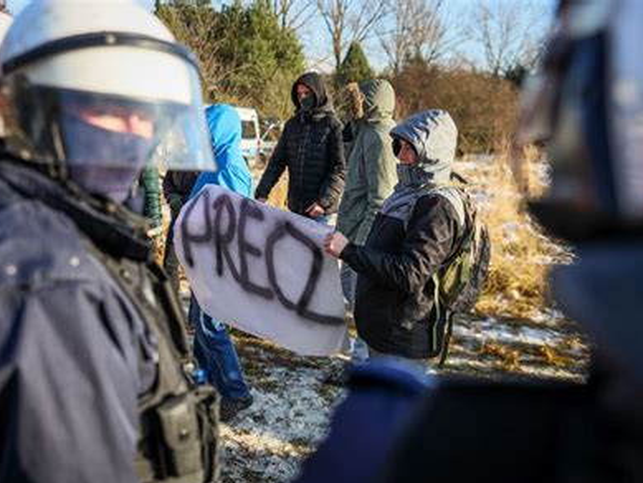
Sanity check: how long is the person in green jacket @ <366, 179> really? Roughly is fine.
5 feet.

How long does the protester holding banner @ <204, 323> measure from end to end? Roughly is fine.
5 feet.

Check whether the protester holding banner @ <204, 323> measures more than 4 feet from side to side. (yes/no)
No.

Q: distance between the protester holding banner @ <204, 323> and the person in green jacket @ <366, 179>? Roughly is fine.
4 feet.

